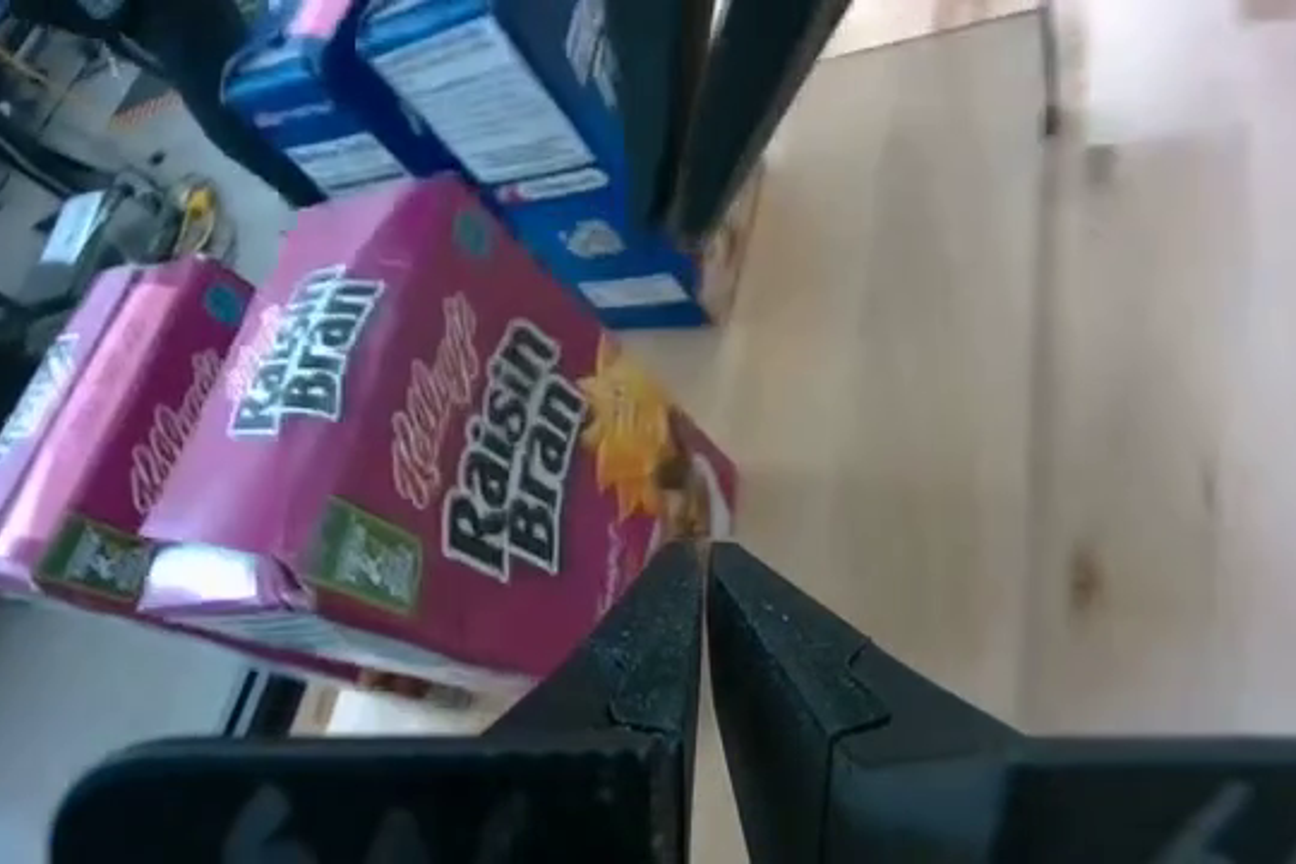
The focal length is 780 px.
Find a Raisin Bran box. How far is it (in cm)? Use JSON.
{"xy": [445, 466], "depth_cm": 12.2}
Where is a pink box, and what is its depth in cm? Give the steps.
Location: (104, 418)
Endpoints: (31, 591), (152, 267)
Apparent size = √((152 − 31)² + (591 − 267)²) = 346 px
Real size ≈ 6.7 cm
Depth = focal length × real size / apparent size = 780 × 6.7 / 346 = 15.1 cm
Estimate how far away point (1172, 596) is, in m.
0.196
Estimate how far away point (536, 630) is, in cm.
13.9
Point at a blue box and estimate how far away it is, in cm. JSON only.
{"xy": [498, 68], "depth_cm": 17.3}
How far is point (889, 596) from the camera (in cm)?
18.4
